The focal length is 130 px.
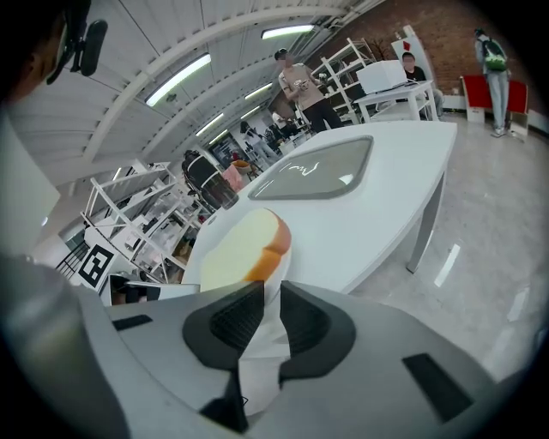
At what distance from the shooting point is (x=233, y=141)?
484.1 centimetres

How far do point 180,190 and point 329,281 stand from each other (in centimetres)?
354.2

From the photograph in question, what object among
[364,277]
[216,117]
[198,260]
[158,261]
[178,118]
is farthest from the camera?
[216,117]

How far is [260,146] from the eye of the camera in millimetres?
3401

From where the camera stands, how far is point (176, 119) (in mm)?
2420

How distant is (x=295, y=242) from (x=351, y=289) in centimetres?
9.5

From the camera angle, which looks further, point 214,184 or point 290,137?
point 290,137

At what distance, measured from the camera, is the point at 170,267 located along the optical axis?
2124 mm

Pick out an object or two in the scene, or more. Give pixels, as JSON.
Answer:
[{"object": "bread", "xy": [244, 249]}]

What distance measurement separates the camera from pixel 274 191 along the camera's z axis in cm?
35.0

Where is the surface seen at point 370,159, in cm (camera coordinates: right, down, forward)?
(18.7, -11.3, 20.6)

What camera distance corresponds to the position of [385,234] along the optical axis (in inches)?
4.40

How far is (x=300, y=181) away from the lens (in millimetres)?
304

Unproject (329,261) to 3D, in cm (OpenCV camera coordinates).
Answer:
(6.2, 4.8, 13.3)

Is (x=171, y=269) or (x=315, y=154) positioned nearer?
(x=315, y=154)

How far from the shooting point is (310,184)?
10.48 inches

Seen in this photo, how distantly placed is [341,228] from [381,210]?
0.055m

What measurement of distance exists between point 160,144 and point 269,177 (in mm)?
4545
